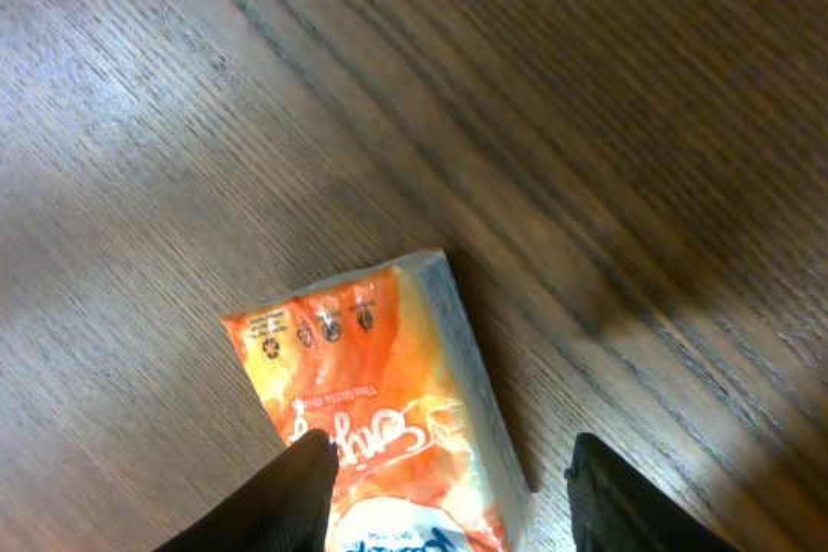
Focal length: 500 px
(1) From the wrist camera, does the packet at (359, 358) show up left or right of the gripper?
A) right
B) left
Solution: B) left
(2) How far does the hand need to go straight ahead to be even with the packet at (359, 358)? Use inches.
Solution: 0.7 inches.
